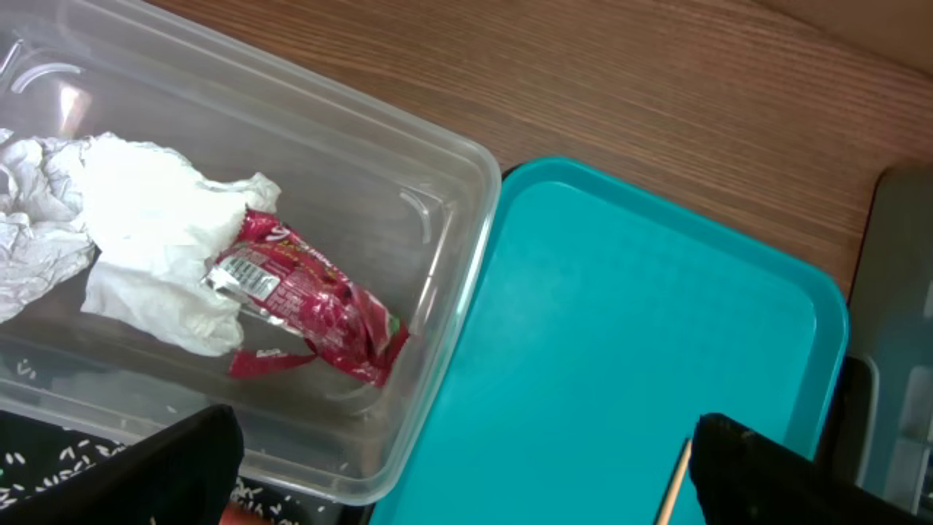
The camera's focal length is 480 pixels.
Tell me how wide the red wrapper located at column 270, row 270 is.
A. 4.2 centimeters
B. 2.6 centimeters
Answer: A
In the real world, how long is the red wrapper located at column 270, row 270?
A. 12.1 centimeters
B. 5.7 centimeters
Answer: A
